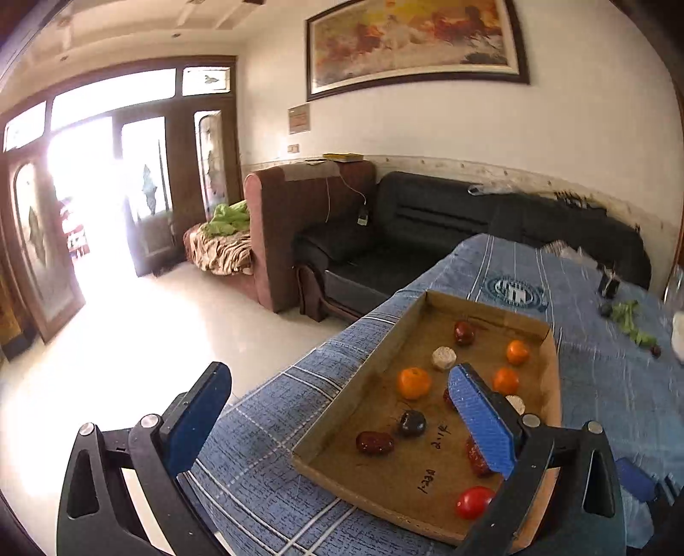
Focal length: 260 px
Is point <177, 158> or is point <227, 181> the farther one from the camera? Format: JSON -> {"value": "point <227, 181>"}
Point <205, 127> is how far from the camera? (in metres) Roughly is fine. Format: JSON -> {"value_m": 2.5}
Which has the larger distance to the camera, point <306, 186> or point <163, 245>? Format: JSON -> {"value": "point <163, 245>"}
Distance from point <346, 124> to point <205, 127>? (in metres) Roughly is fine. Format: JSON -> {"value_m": 1.9}
